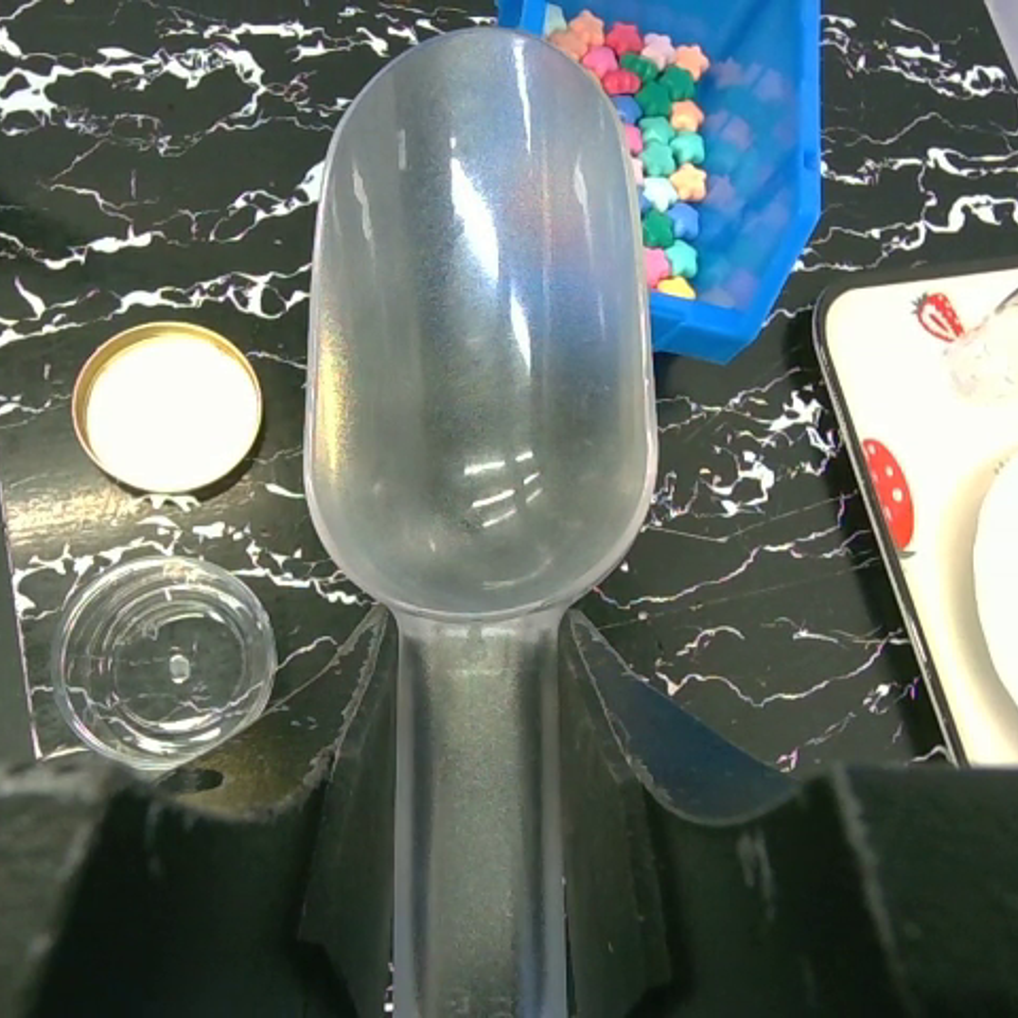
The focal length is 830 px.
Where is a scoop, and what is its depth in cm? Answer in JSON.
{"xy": [484, 408], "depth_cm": 13.7}
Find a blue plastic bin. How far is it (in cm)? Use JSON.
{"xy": [762, 43], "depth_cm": 45.5}
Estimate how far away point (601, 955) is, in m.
0.07
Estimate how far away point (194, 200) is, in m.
0.43
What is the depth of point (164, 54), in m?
0.45
